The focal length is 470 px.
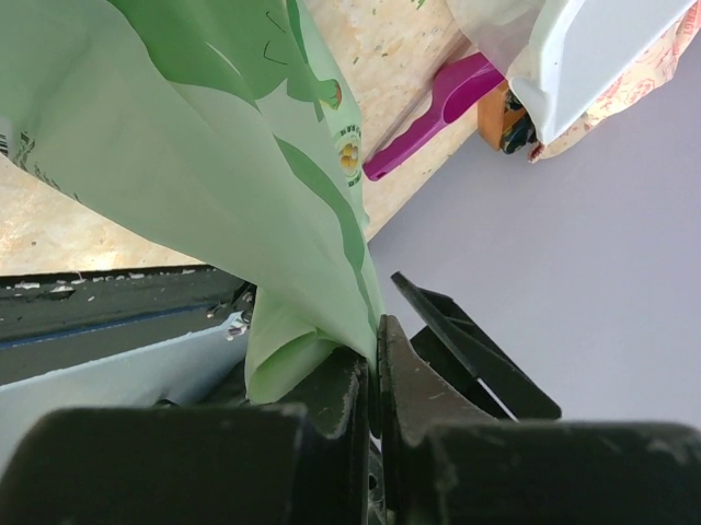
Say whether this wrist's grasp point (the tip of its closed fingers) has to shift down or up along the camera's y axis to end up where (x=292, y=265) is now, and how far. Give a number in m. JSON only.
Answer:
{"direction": "up", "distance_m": 0.019}

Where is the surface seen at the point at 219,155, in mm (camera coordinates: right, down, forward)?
(-30, -25, 112)

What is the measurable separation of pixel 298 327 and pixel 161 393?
2.172 ft

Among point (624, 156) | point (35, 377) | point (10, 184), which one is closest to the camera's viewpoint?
point (10, 184)

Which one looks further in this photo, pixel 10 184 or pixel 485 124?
pixel 485 124

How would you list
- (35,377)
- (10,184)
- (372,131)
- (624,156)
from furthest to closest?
(624,156), (372,131), (35,377), (10,184)

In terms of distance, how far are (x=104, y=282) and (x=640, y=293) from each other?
0.810 meters

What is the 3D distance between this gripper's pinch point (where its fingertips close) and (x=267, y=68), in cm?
9.5

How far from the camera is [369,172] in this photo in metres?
0.569

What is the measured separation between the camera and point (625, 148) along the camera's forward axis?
79.2 cm

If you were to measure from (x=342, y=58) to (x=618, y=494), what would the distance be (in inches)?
15.29

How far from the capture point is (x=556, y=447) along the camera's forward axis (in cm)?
3.1

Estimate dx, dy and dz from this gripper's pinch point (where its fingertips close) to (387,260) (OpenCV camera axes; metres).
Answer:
(0.067, -0.023, 0.813)

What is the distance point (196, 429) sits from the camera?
33mm

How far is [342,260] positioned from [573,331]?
0.828 m

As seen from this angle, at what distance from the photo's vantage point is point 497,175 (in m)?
0.871

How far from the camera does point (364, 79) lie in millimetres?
421

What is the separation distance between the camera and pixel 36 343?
376mm

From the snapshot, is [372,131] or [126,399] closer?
[372,131]

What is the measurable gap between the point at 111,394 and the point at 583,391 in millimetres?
755

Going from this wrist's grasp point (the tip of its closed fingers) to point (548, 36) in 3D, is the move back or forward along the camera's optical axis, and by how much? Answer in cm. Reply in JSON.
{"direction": "forward", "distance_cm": 4.4}

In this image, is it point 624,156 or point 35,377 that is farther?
point 624,156

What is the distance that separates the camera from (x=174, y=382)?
0.696 meters

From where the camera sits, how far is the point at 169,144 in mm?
110

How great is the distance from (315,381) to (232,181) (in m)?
0.051

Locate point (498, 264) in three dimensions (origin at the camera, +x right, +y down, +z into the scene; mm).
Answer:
(280, 3, 879)

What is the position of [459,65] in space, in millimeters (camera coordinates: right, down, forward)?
(116, -210, 495)
